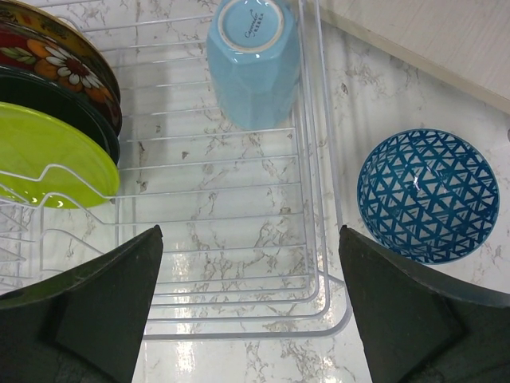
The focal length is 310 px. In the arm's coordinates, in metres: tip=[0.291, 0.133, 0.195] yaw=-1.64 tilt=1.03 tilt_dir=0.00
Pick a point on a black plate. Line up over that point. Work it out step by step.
Black plate: pixel (75, 104)
Going straight down, the gripper lands at: (270, 240)
Gap right in the image ≈ -0.155 m
Gap up in the image ≈ 0.112 m
Image right, in the arm's axes = (cos(yaw), sin(yaw)) = (cos(-1.64), sin(-1.64)) = (-0.069, -0.998)
Image up, in the arm's axes = (-sin(yaw), cos(yaw)) = (0.998, -0.069)
Move = gap right * image right + gap up * image up = -0.155 * (-0.069, -0.998) + 0.112 * (0.998, -0.069) = (0.122, 0.147) m
New position = tip + move = (0.291, 0.133) + (0.122, 0.147) = (0.413, 0.280) m
Distance to move = sqrt(0.122^2 + 0.147^2) = 0.191 m
Already lined up (within 0.02 m)? 0.191 >= 0.02, so no
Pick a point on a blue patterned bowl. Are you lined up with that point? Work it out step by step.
Blue patterned bowl: pixel (427, 195)
Going straight down, the gripper lands at: (270, 240)
Gap right in the image ≈ 0.158 m
Gap up in the image ≈ 0.042 m
Image right, in the arm's axes = (cos(yaw), sin(yaw)) = (cos(-1.64), sin(-1.64)) = (-0.069, -0.998)
Image up, in the arm's axes = (-sin(yaw), cos(yaw)) = (0.998, -0.069)
Move = gap right * image right + gap up * image up = 0.158 * (-0.069, -0.998) + 0.042 * (0.998, -0.069) = (0.031, -0.161) m
New position = tip + move = (0.291, 0.133) + (0.031, -0.161) = (0.322, -0.028) m
Distance to move = sqrt(0.031^2 + (-0.161)^2) = 0.164 m
Lined up (within 0.02 m)? 0.164 >= 0.02, so no
